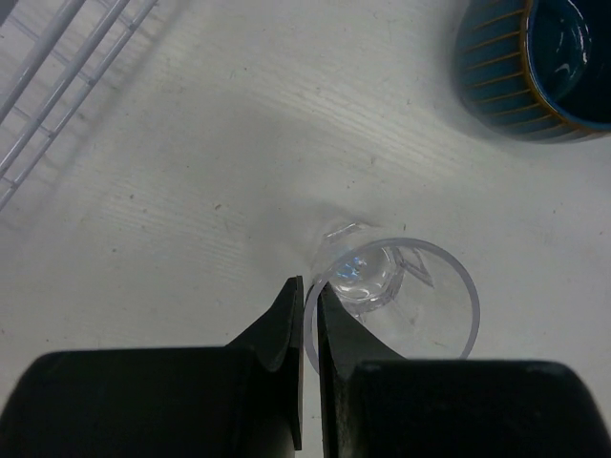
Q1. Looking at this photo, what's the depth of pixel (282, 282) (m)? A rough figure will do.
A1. Around 0.21 m.

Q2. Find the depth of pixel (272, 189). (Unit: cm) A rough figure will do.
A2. Estimated at 20 cm.

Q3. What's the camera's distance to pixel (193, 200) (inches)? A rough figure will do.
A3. 8 in or so.

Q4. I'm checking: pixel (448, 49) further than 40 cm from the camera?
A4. No

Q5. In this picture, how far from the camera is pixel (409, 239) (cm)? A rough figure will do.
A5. Roughly 21 cm from the viewpoint.

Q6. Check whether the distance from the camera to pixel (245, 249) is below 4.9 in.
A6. No

